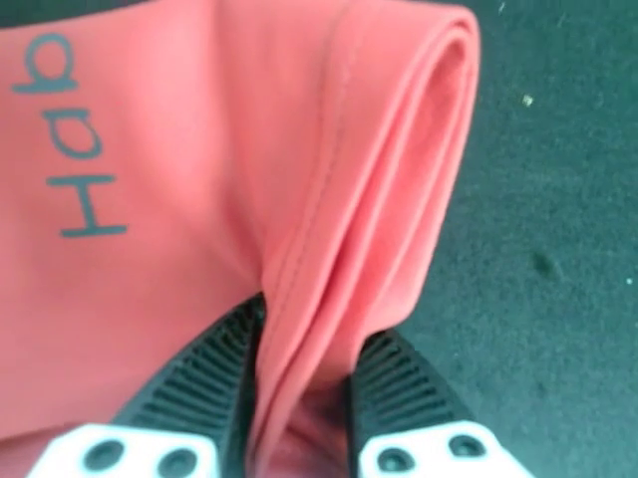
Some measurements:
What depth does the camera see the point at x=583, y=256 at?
Its depth is about 15.8 cm.

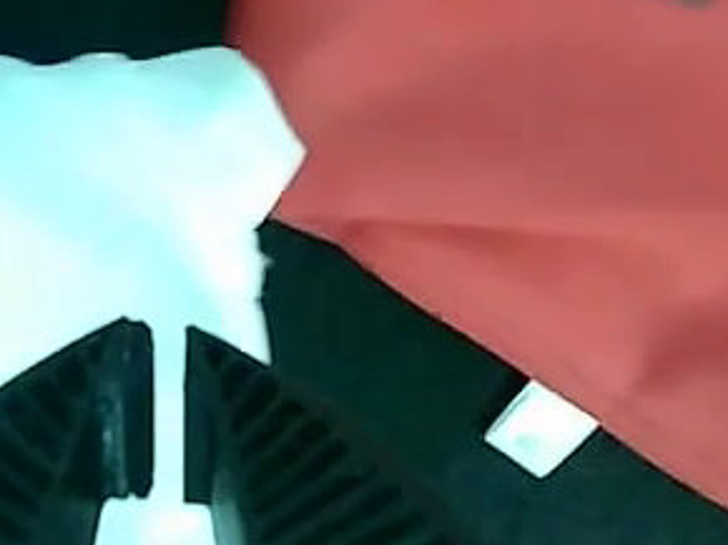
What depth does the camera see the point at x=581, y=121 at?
Its depth is about 19.9 cm.

